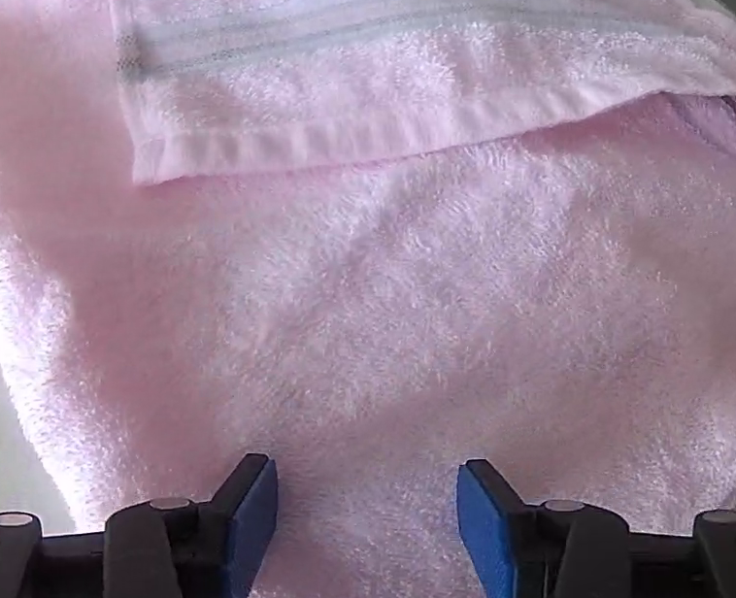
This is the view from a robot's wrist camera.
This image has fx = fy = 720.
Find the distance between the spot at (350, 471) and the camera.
161 mm
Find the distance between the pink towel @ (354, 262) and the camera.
183 mm
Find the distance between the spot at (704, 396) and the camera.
177 mm
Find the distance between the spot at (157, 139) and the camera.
189 mm
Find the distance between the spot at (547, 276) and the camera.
187 mm
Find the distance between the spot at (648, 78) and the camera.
206 mm
